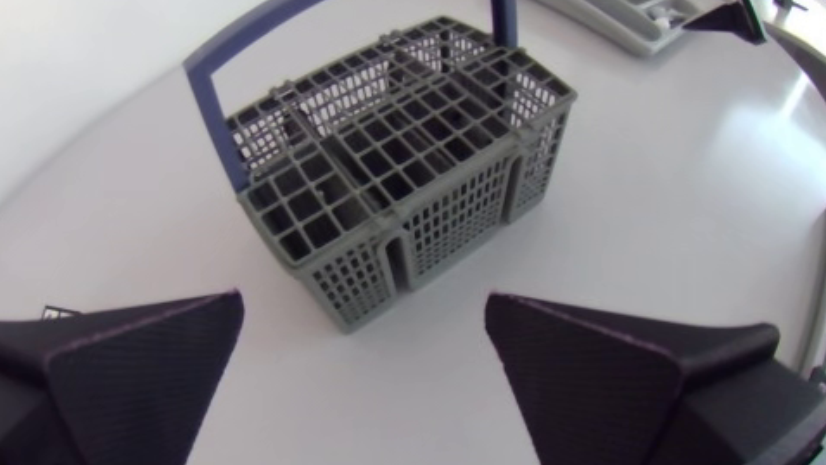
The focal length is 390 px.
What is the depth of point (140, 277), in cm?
35.3
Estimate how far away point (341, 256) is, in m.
0.209
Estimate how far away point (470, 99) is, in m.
0.242
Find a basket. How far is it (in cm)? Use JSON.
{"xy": [389, 156], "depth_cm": 23.7}
